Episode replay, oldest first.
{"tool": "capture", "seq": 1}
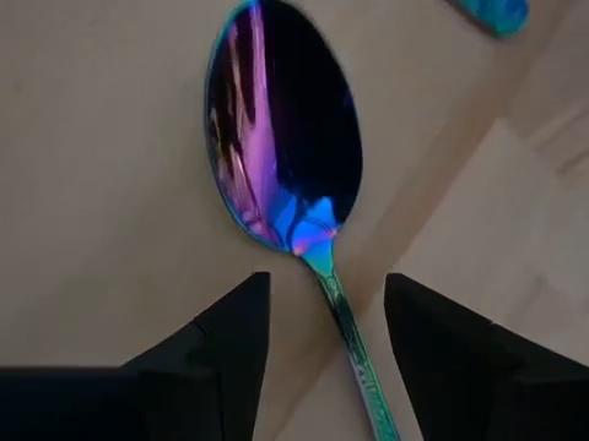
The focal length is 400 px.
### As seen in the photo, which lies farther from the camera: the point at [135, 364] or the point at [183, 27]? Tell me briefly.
The farther one is the point at [183, 27].

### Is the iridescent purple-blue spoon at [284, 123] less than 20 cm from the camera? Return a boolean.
true

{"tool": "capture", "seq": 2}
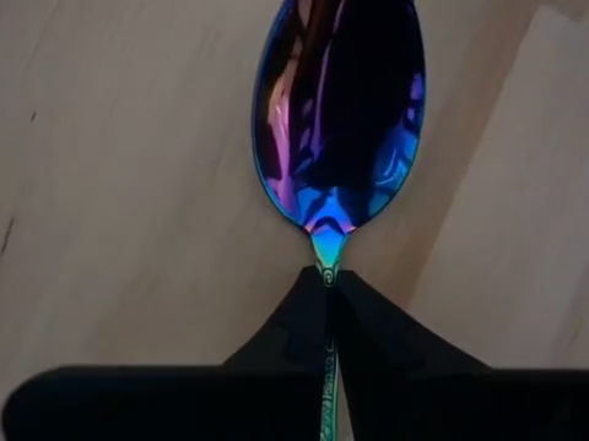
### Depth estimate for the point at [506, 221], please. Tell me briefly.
Estimated at 10.3 cm.

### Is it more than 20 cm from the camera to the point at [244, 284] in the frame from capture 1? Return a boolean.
false

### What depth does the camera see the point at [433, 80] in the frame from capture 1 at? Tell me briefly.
14.3 cm or so.

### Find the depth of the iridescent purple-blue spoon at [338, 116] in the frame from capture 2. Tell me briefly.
Depth: 9.6 cm.

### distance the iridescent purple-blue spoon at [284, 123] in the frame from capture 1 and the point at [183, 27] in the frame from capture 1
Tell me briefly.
Best guess: 4.4 cm.

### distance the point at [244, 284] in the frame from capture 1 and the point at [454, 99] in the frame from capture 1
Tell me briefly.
roughly 10.5 cm

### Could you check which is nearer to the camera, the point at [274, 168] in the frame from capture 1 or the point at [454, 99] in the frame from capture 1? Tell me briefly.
The point at [274, 168] in the frame from capture 1 is closer to the camera.

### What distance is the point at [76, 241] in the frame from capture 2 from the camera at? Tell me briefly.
That's 9.7 cm.

